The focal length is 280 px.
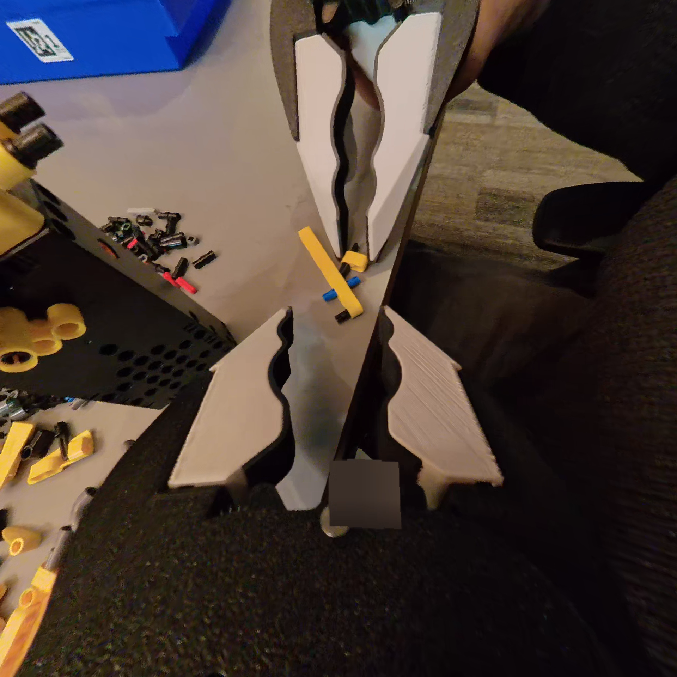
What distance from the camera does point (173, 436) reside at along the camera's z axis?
2.81 inches

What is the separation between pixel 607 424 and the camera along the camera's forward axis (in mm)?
125

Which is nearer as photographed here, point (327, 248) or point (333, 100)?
point (333, 100)

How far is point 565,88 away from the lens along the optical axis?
0.621 ft

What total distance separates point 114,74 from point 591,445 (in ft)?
1.63

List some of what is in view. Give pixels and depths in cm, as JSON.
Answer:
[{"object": "dark chair", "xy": [586, 227], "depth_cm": 26.2}, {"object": "blue bin", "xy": [91, 36], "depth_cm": 26.1}]

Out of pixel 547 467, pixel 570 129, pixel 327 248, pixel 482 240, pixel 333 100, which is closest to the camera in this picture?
pixel 547 467

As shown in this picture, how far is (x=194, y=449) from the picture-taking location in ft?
0.22

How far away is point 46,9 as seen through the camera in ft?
0.80

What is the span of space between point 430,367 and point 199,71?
1.185 ft

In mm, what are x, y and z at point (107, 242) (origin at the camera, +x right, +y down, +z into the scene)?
(-77, -32, 95)

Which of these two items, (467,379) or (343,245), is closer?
(467,379)

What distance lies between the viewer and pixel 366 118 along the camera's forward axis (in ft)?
0.72

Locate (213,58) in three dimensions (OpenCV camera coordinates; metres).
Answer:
(-0.123, -0.276, 0.280)

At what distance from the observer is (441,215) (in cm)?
105.6

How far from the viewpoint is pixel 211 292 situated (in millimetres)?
185

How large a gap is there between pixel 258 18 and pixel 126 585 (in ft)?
1.47

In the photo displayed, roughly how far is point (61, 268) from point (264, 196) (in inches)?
6.15
